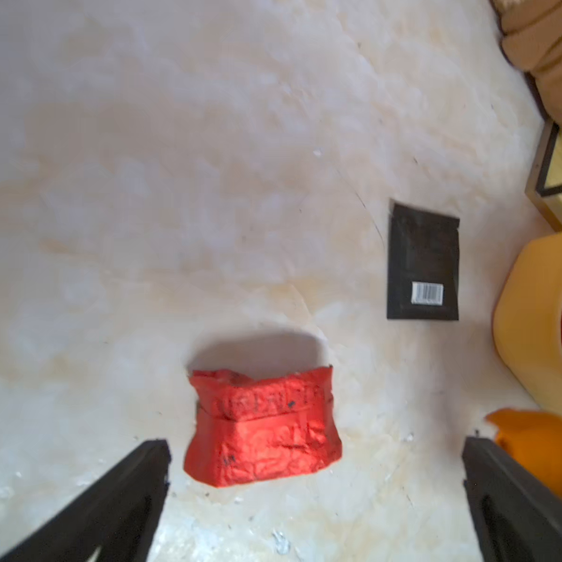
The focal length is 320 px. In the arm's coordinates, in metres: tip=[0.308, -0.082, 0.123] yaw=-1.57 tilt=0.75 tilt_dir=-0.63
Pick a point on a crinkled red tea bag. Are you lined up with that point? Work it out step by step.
Crinkled red tea bag: pixel (264, 427)
Where the gripper would land, going straight down: (236, 395)
Error right in the picture ≈ 0.016 m
Error up in the picture ≈ -0.018 m
Picture right, in the arm's axes = (cos(yaw), sin(yaw)) = (cos(-1.57), sin(-1.57)) = (0.001, -1.000)
Picture up, in the arm's axes = (-sin(yaw), cos(yaw)) = (1.000, 0.001)
Move = error right * picture right + error up * picture up = 0.016 * (0.001, -1.000) + (-0.018) * (1.000, 0.001) = (-0.018, -0.016) m
New position = tip + move = (0.308, -0.082) + (-0.018, -0.016) = (0.290, -0.098) m
Distance to move = sqrt((-0.018)^2 + (-0.016)^2) = 0.024 m
Lined up (within 0.02 m)? 0.024 >= 0.02, so no
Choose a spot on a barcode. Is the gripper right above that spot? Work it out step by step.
Barcode: pixel (428, 294)
Where the gripper would land, going straight down: (236, 395)
Error right in the picture ≈ 0.169 m
Error up in the picture ≈ 0.056 m
Picture right, in the arm's axes = (cos(yaw), sin(yaw)) = (cos(-1.57), sin(-1.57)) = (0.001, -1.000)
Picture up, in the arm's axes = (-sin(yaw), cos(yaw)) = (1.000, 0.001)
Move = error right * picture right + error up * picture up = 0.169 * (0.001, -1.000) + 0.056 * (1.000, 0.001) = (0.056, -0.169) m
New position = tip + move = (0.308, -0.082) + (0.056, -0.169) = (0.364, -0.251) m
Distance to move = sqrt(0.056^2 + (-0.169)^2) = 0.178 m
Lined up (within 0.02 m)? 0.178 >= 0.02, so no
